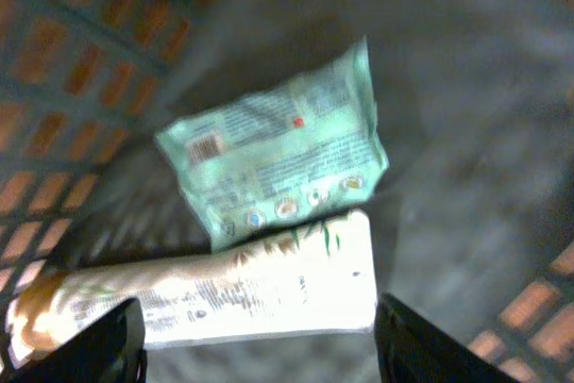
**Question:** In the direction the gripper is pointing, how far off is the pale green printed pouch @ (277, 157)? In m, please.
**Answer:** I'd say 0.102 metres.

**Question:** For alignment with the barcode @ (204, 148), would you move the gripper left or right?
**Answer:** left

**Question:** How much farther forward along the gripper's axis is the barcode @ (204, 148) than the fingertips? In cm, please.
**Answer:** Around 11.7 centimetres to go.

